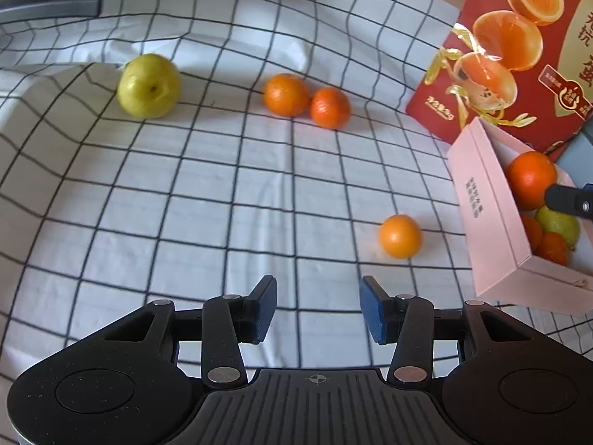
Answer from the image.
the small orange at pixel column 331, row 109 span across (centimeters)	4.0
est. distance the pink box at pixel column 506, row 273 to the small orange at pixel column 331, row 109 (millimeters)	216
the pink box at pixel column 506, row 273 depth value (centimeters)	21.4
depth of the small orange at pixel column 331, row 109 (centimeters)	29.6
